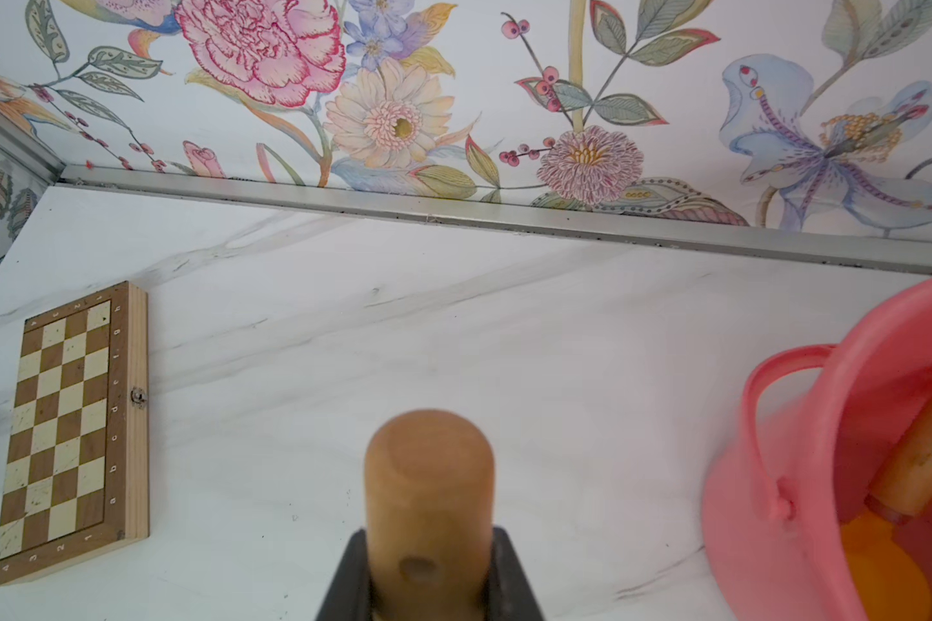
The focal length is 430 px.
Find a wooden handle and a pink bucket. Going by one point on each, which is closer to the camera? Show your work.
Wooden handle: pixel (427, 456), depth ≈ 7.1 cm
Pink bucket: pixel (789, 481), depth ≈ 17.0 cm
Comparison: 7.1 < 17.0
Closer to the camera: wooden handle
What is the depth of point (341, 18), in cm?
33.8
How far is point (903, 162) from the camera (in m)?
0.328
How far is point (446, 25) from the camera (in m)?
0.324
